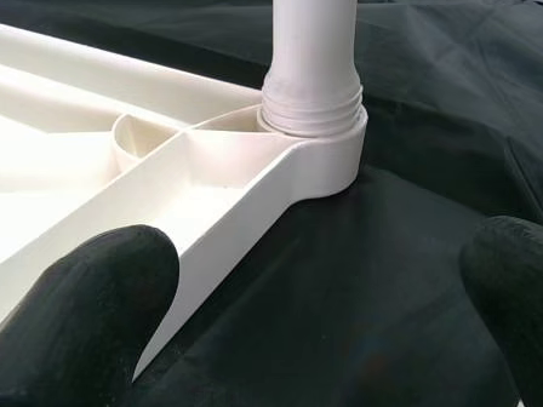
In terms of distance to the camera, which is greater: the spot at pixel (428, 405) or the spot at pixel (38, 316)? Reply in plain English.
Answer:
The spot at pixel (428, 405) is deeper.
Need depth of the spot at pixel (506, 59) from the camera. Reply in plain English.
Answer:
The spot at pixel (506, 59) sits about 14.2 inches away.
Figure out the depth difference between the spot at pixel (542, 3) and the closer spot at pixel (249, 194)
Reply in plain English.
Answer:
14.7 inches, approximately.
